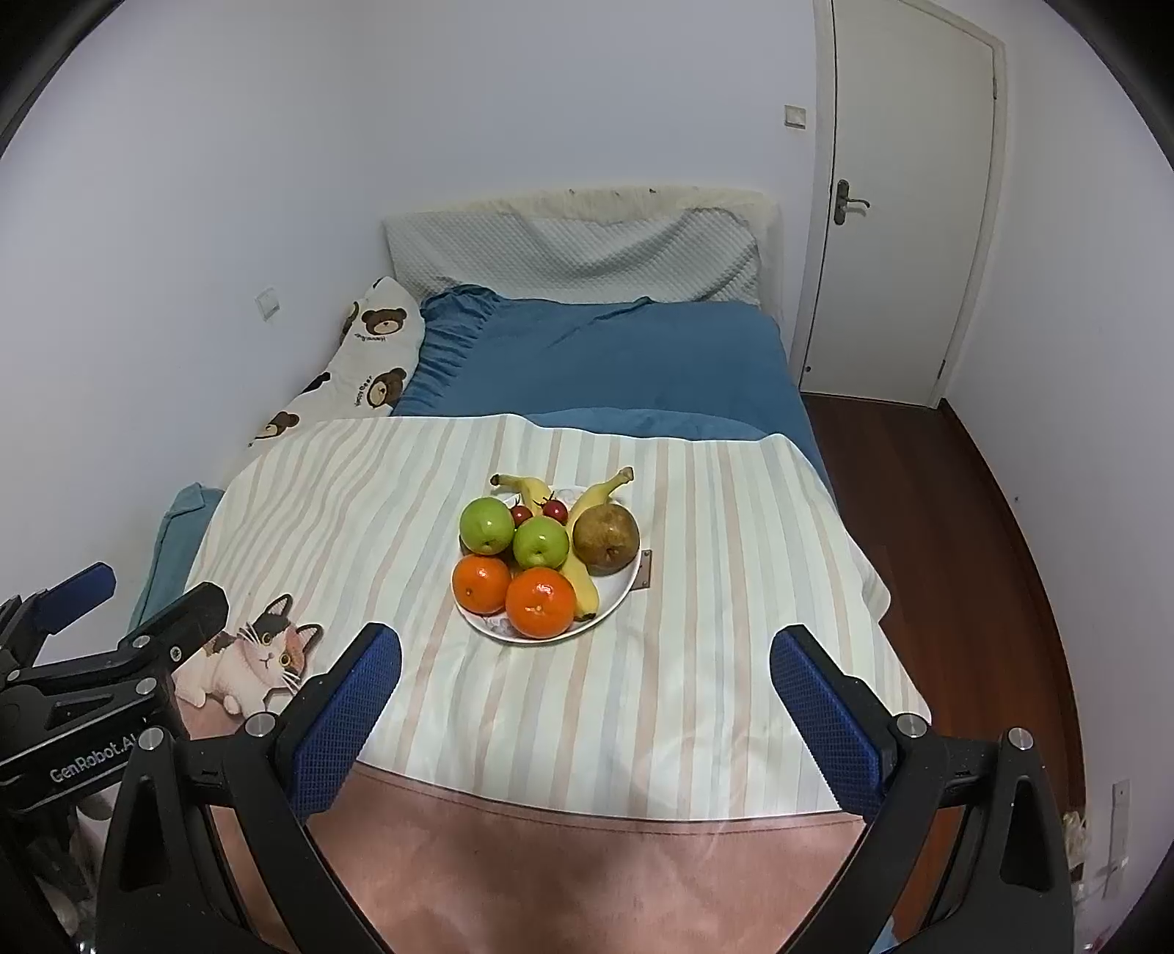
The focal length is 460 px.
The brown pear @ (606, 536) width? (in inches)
2.5 in

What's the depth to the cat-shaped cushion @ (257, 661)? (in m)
0.387 m

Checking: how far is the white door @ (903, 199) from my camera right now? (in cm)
110.4 cm

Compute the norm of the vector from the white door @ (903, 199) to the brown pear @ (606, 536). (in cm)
179.8 cm

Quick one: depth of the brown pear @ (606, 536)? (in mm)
424 mm

